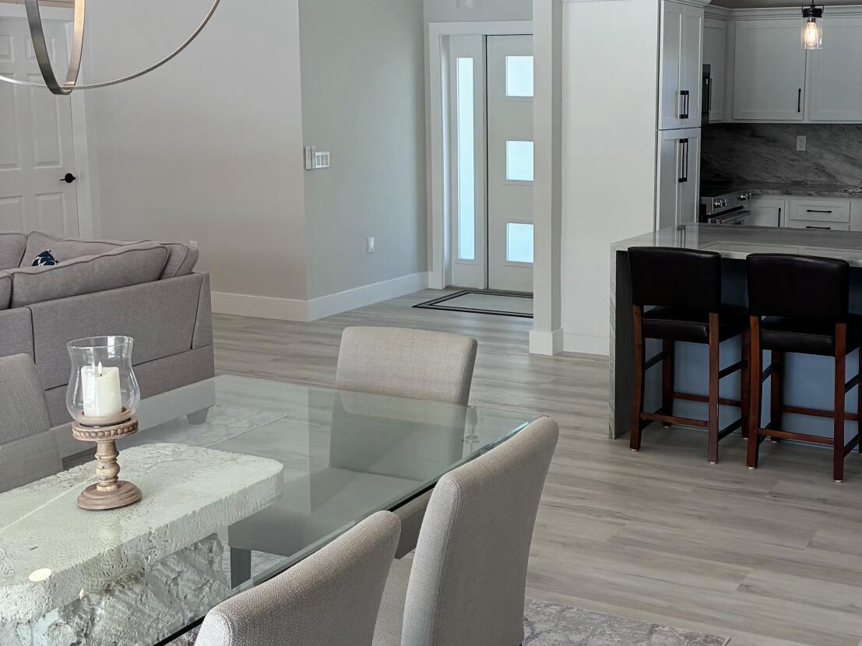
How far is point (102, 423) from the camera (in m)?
2.290
